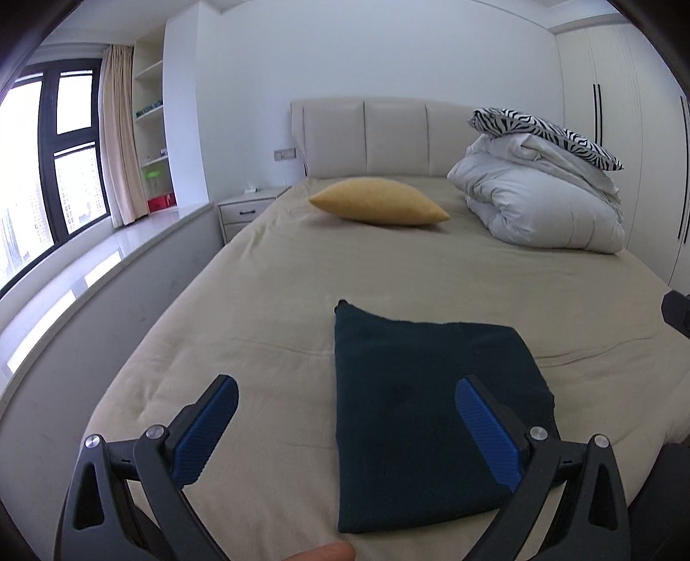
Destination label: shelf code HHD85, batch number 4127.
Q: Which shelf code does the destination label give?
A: The destination label gives shelf code HHD85.
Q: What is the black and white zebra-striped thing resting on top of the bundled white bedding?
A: It looks like a pillow with a zebra-stripe pattern.
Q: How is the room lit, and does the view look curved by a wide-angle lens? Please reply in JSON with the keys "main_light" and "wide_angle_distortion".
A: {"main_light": "daylight from the window", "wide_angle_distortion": true}
Q: checking depth order, the dark teal garment at 414,414 or the folded white duvet at 539,203 nearer the camera?
A: dark teal garment
Q: Please tell me the depth of the yellow cushion at 380,202 as seen from the camera. Measure in centimeters. Number only.
A: 71.9
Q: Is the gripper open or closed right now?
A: The gripper is open, with its two jaws spread well apart.
